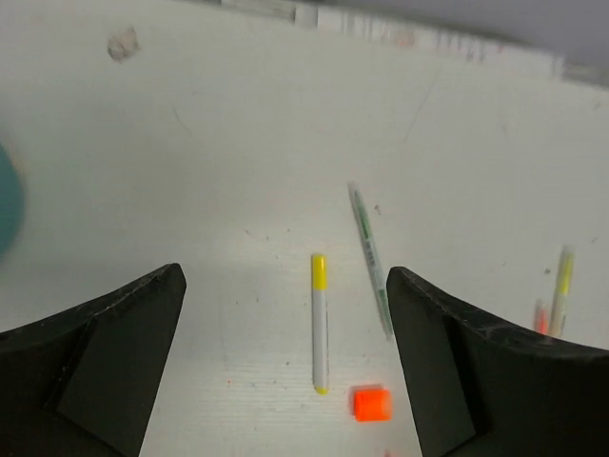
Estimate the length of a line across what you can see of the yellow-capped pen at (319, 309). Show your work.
Physical span ≈ 12.4 cm
Endpoints: (319, 254), (321, 393)
Span in pixels = √((321 − 319)² + (393 − 254)²) = 139 px
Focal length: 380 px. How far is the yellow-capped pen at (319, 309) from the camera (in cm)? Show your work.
Depth = focal length × physical span ÷ span in pixels = 380 × 12.4 ÷ 139 = 33.9 cm
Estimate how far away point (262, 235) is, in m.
0.333
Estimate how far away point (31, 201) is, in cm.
29.5
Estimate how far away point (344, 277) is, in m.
0.347
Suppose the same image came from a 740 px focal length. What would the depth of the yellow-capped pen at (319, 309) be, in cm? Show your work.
Depth = focal length × physical span ÷ span in pixels = 740 × 12.4 ÷ 139 = 66.0 cm
